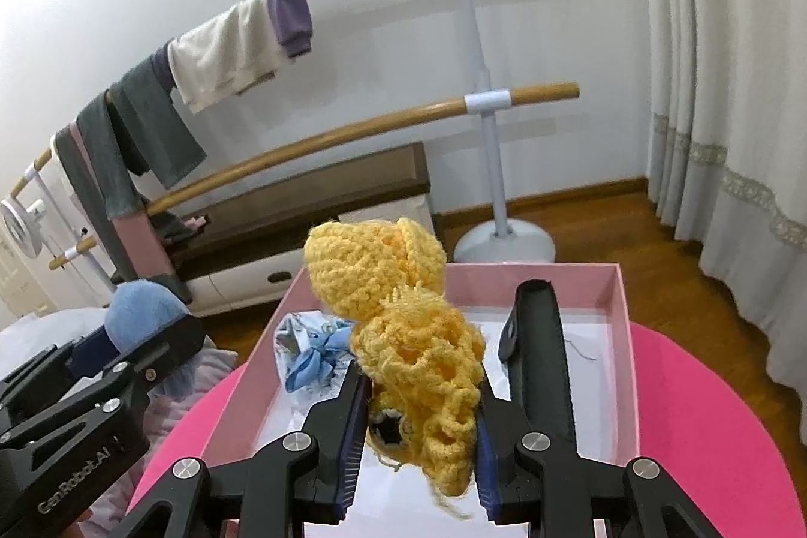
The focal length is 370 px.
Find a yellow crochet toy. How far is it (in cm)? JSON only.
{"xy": [379, 273], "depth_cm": 10.6}
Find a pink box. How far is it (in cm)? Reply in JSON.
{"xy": [589, 289], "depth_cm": 28.0}
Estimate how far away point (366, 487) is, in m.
0.23
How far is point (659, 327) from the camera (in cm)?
102.8
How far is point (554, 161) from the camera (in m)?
1.49
